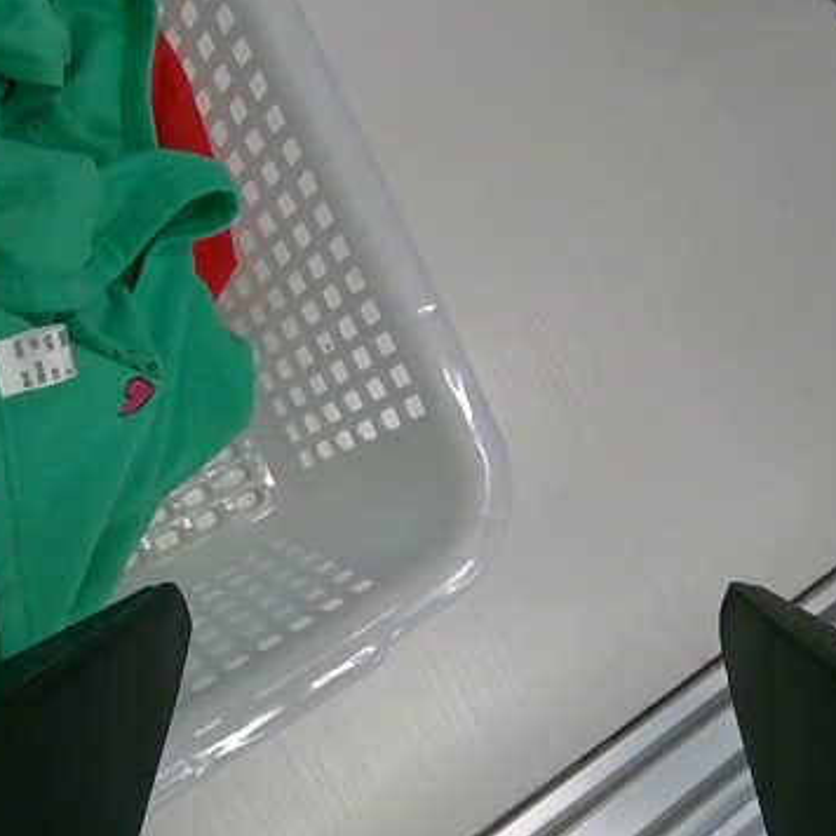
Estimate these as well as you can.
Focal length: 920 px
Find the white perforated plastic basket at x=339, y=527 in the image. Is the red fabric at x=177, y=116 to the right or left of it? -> Left
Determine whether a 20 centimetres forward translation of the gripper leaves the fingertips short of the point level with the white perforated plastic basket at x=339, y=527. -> No
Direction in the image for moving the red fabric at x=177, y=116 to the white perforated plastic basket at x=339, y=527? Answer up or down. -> Down
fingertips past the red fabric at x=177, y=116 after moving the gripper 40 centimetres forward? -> Yes
